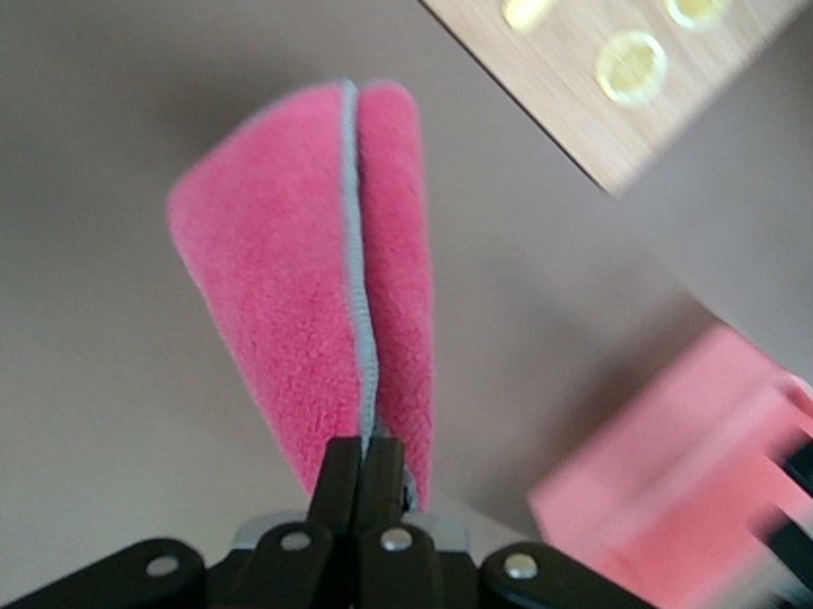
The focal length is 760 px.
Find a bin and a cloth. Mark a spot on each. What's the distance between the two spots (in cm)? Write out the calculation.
Bin: at (685, 469), depth ≈ 79.8 cm
Cloth: at (298, 250), depth ≈ 20.4 cm
Difference in the image plane ≈ 42.4 cm
Depth difference = 79.8 − 20.4 = 59.4 cm
Distance = √(difference in the image plane² + depth difference²) = √(42.4² + 59.4²) = 73.0 cm
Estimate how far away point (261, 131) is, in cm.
28.0
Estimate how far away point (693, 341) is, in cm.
83.9
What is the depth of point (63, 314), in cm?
57.7
